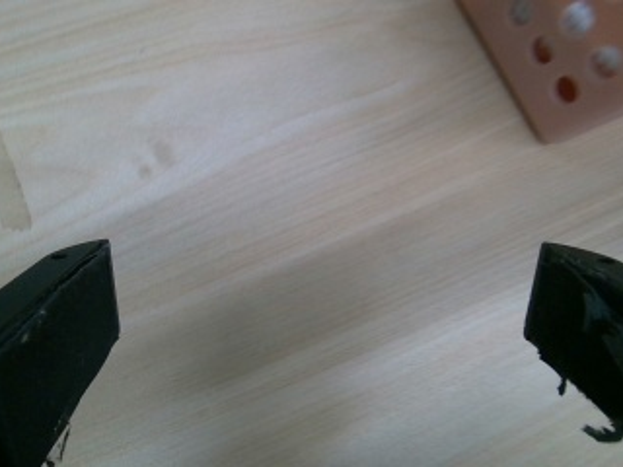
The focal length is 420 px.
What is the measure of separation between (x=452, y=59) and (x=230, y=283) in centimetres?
11.7

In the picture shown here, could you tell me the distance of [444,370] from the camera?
144mm

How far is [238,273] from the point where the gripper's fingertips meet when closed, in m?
0.037

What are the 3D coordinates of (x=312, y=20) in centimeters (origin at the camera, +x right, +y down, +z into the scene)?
(0.0, -7.9, 15.7)

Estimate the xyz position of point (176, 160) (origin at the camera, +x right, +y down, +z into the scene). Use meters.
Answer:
(-0.047, -0.025, 0.142)

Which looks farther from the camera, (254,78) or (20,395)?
(254,78)

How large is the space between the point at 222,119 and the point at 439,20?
3.61 inches

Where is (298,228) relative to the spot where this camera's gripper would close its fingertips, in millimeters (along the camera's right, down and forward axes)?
(-6, -9, 30)

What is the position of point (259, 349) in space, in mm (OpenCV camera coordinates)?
(-17, 38, 136)

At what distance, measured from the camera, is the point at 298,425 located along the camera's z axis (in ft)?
0.441

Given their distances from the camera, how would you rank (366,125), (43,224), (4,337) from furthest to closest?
(366,125) > (43,224) > (4,337)

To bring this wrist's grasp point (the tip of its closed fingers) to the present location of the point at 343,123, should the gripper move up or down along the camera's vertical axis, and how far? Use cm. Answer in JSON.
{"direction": "up", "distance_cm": 4.7}

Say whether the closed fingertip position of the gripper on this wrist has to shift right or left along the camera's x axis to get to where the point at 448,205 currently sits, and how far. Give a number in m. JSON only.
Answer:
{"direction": "right", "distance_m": 0.047}

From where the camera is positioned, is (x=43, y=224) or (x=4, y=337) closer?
(x=4, y=337)

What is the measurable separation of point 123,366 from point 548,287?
0.390 feet

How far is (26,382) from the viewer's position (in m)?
0.059

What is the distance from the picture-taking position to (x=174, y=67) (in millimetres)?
147

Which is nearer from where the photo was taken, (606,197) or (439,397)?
(439,397)

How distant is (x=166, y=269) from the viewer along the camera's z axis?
0.136 m

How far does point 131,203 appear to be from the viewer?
13.8 cm

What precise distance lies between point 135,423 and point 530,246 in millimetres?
146

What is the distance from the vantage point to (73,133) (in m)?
0.139

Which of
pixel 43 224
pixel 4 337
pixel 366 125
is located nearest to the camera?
pixel 4 337

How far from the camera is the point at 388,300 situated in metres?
0.145

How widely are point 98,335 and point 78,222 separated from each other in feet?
0.231

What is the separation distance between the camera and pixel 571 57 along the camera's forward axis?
0.440ft

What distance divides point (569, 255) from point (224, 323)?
0.097 metres
